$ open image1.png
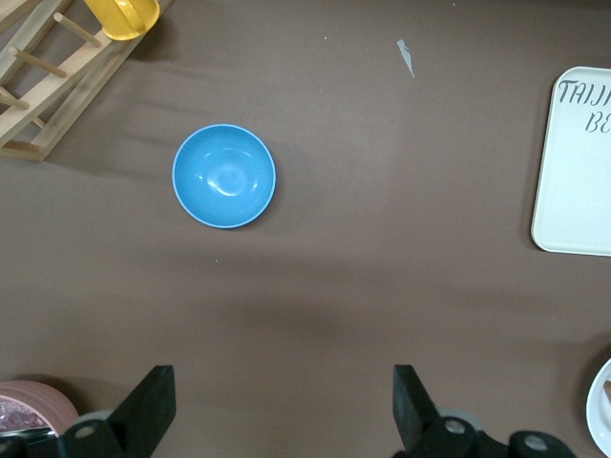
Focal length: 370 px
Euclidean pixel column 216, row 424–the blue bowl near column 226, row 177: 0.384 metres
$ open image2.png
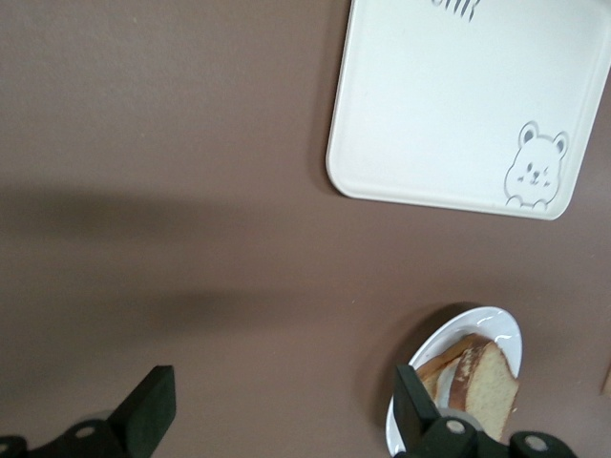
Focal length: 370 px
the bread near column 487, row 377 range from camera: 0.409 metres
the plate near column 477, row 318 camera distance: 0.430 metres
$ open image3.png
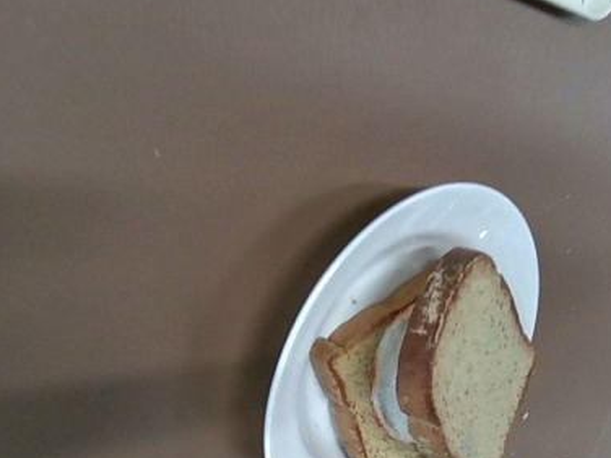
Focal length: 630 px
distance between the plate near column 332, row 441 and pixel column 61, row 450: 0.155 metres
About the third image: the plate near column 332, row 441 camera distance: 0.358 metres
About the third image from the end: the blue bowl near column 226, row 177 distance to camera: 0.519 metres
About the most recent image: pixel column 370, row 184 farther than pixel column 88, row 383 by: 0.075 metres
